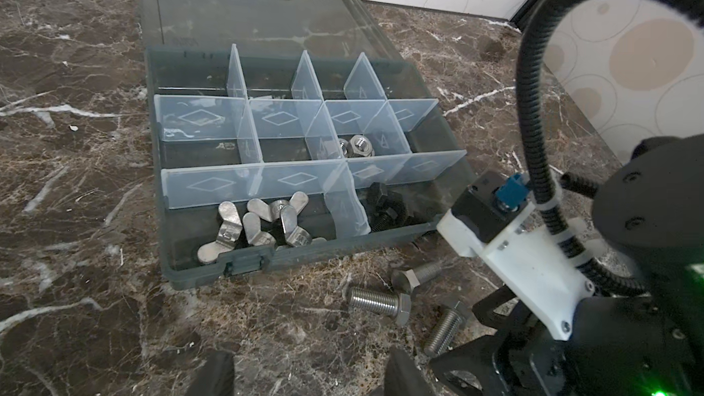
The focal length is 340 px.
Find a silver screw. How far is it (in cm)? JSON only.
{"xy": [394, 306], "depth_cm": 28.2}
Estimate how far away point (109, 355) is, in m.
0.22
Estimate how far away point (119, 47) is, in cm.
34.8
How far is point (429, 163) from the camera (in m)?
0.35
